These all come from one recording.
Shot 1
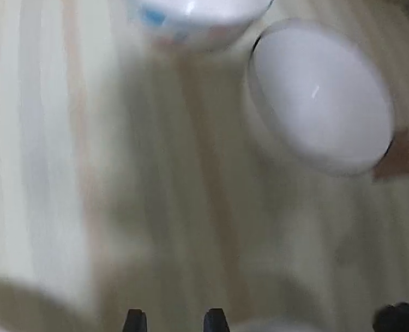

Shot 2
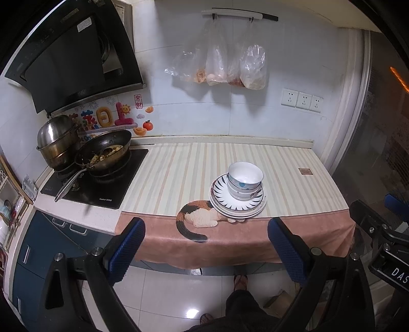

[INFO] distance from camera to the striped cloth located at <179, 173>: 0.672m
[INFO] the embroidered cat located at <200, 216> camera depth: 0.512m
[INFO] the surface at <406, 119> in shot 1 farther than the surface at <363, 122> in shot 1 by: 0.075m
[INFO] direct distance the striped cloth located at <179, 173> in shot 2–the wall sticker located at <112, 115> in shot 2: 0.546m
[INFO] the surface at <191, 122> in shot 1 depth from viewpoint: 0.243m
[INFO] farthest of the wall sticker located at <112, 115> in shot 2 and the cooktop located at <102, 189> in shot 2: the wall sticker
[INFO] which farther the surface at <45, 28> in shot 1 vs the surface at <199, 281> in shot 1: the surface at <45, 28> in shot 1
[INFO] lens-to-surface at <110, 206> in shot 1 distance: 0.209m
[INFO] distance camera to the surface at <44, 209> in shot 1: 0.198m
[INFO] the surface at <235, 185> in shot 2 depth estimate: 0.477m
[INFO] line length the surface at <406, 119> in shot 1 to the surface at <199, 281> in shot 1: 0.273m
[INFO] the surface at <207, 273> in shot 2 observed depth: 0.883m
